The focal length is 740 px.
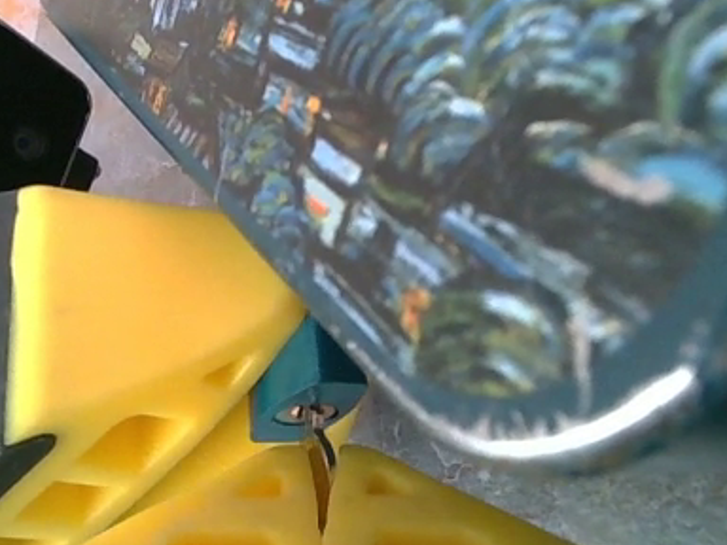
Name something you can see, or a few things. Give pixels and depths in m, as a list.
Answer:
- key (320, 445): 0.092 m

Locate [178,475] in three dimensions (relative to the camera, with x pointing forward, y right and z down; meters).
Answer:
(0.104, -0.026, 0.028)

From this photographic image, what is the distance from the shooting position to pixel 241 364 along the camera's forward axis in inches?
3.63

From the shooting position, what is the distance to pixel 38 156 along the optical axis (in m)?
0.165

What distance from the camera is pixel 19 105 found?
160 mm

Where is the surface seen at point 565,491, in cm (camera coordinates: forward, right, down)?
(12.6, 3.3, 3.5)

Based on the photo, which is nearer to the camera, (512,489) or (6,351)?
(6,351)

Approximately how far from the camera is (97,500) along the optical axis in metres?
0.096

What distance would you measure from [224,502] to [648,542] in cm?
6.8

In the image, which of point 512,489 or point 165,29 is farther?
point 512,489

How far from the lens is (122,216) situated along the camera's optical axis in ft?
0.309

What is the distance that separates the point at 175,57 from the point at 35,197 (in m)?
0.026

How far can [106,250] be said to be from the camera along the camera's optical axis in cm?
9.1

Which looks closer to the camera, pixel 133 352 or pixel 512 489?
pixel 133 352

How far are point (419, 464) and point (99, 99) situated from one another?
0.317m

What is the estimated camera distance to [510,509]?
0.442ft

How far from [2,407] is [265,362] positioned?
0.031m

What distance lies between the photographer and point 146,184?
1.018 ft
